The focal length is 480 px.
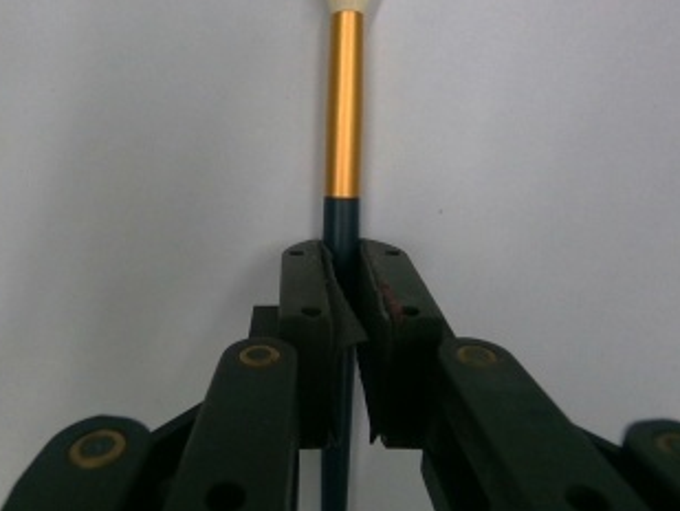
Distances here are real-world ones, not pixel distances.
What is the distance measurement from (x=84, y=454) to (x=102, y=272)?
5.9cm

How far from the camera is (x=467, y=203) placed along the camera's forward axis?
0.351ft

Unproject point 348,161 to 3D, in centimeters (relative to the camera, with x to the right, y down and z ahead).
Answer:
(0.2, -2.0, 10.1)

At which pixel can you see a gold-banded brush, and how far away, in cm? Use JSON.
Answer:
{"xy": [346, 102], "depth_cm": 9.8}

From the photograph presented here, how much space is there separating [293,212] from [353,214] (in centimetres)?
1.3

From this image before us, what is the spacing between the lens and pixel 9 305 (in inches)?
4.05

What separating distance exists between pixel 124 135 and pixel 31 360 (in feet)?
0.19

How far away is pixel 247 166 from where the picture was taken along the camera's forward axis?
0.334ft

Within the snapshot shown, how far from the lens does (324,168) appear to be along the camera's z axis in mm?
103

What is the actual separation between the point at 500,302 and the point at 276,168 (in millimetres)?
59

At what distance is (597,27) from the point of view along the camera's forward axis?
0.336 ft

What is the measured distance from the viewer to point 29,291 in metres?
0.10

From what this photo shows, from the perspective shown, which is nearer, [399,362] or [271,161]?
[399,362]

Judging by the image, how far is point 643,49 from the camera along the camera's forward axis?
104mm

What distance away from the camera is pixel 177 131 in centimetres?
9.9

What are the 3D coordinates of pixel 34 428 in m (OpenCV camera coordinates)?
(-0.074, 0.042, 0.109)
